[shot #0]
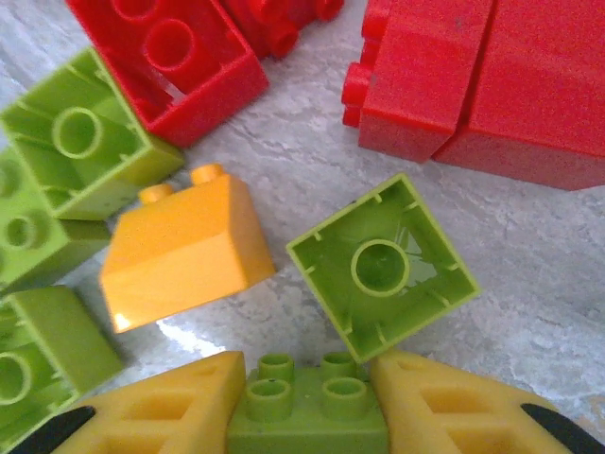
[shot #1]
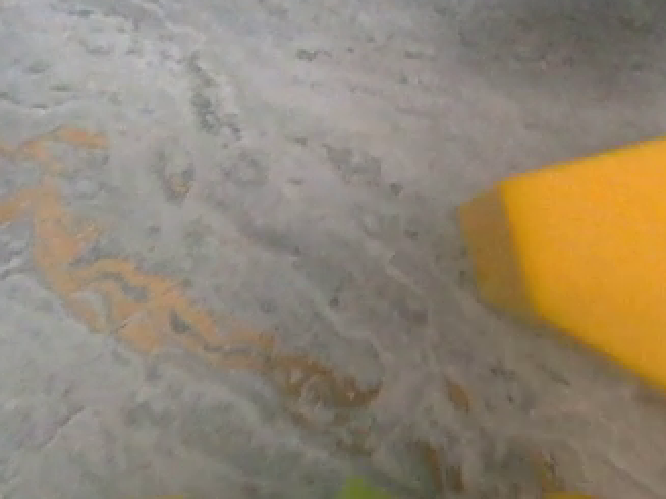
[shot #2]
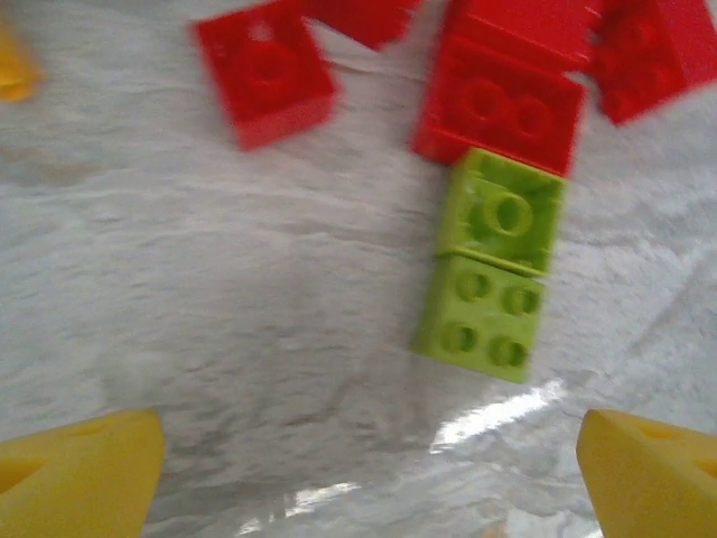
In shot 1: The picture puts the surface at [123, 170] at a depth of 4.2 inches.
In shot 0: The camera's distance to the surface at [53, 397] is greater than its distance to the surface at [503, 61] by 1.2 inches.
